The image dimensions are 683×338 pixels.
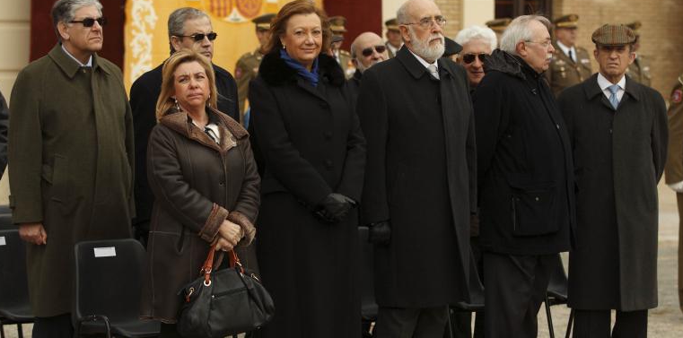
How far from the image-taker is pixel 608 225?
13.1 metres

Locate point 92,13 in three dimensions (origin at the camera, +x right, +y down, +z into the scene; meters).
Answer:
(-1.17, -0.73, 12.11)

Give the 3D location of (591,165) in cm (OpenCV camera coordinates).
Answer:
(126, -2, 1305)

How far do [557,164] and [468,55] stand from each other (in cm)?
234

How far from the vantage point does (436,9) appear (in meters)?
12.6

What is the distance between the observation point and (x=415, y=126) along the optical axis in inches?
486

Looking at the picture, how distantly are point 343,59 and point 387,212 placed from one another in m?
10.2

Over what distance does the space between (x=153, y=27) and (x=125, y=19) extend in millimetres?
289

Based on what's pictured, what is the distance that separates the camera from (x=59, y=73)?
1207 cm

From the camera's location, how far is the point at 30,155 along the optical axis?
38.8 ft

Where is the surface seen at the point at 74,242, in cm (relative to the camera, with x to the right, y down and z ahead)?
(-125, 34, 1205)

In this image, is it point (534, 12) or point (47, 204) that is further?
point (534, 12)

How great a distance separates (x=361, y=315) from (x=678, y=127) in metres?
5.66

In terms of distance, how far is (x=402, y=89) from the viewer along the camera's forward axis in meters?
12.4

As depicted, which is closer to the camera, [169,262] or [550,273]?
[169,262]

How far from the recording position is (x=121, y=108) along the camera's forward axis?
12.4 metres

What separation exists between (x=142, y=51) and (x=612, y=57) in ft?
38.0

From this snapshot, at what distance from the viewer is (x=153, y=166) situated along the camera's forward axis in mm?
11007

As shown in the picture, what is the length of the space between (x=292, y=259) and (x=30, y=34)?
523 inches

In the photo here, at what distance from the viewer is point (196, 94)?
11152 mm
